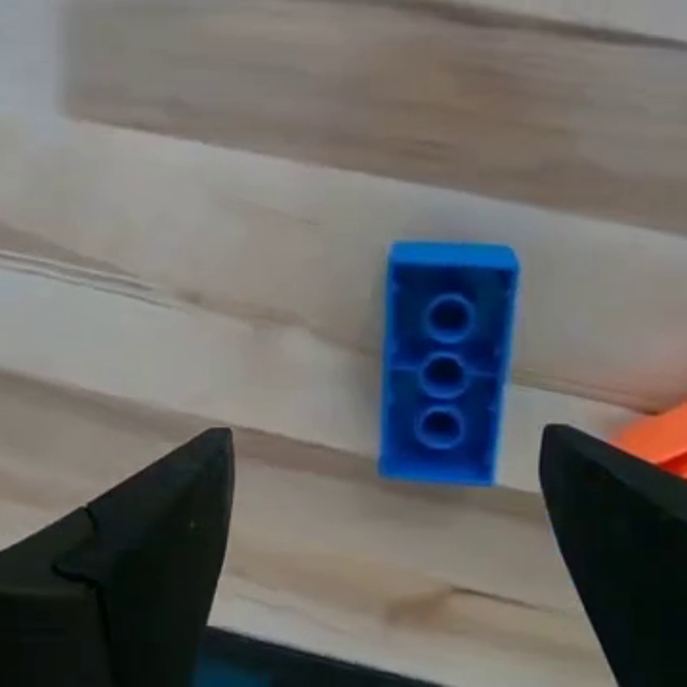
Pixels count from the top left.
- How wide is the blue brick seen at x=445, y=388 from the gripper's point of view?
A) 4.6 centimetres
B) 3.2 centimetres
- B)
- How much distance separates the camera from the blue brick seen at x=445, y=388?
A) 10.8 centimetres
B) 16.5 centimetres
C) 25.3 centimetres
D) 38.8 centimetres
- B)
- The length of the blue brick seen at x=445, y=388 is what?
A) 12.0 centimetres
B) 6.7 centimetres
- B)
